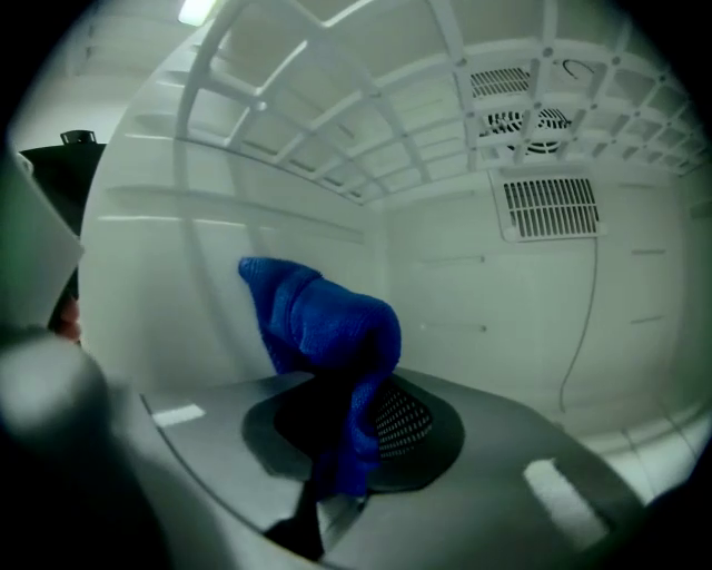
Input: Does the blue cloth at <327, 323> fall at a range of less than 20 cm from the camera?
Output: Yes.
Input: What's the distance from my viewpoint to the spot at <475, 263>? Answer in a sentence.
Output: The estimated depth of the spot at <475, 263> from the camera is 12.8 cm.
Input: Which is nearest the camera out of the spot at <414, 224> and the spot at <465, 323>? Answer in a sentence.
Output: Looking at the spot at <414, 224> and the spot at <465, 323>, the camera sits closer to the spot at <465, 323>.
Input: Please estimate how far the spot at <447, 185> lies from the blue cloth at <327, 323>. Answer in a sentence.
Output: The spot at <447, 185> and the blue cloth at <327, 323> sit about 15.8 cm from each other.
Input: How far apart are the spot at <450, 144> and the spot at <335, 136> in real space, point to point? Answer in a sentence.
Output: Taking depth into account, the spot at <450, 144> and the spot at <335, 136> are 11.0 cm apart.
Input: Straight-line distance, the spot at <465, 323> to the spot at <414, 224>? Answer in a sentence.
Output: Measured point to point, the spot at <465, 323> and the spot at <414, 224> are 10.5 cm apart.
